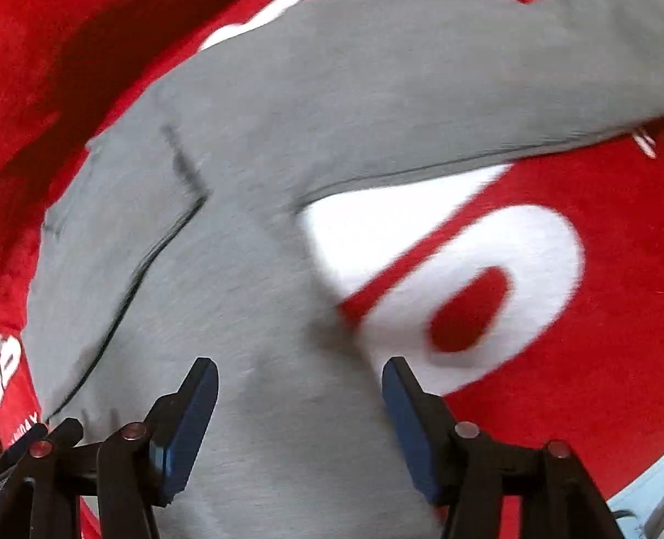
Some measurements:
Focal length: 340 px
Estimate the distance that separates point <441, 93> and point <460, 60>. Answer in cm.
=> Approximately 2.6 centimetres.
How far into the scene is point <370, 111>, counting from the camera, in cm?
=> Approximately 16.9 centimetres.
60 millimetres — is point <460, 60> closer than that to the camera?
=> No.
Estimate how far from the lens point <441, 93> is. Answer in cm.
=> Approximately 15.4 centimetres.
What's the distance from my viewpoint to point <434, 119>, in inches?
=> Approximately 6.2 inches.
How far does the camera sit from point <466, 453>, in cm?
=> Approximately 6.5 centimetres.
